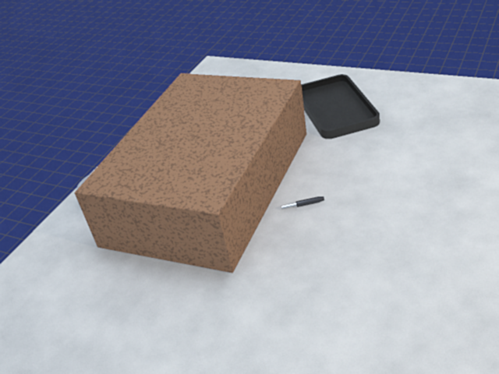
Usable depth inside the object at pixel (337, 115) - 1 centimeter
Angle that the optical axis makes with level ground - 38 degrees
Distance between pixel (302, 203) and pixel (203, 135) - 14 centimeters
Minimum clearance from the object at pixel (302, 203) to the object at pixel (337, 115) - 12 centimeters
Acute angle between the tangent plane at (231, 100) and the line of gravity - 90 degrees
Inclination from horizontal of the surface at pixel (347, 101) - 0 degrees
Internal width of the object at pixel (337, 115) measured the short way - 7 centimeters
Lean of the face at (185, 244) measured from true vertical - 0 degrees
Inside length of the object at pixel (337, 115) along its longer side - 12 centimeters
